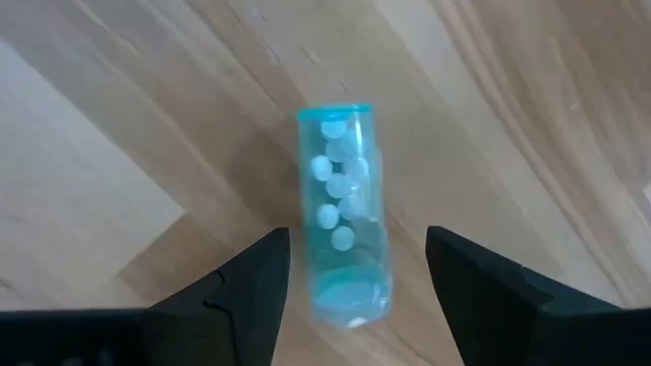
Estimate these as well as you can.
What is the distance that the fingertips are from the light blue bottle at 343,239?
About 1.2 centimeters straight-line.
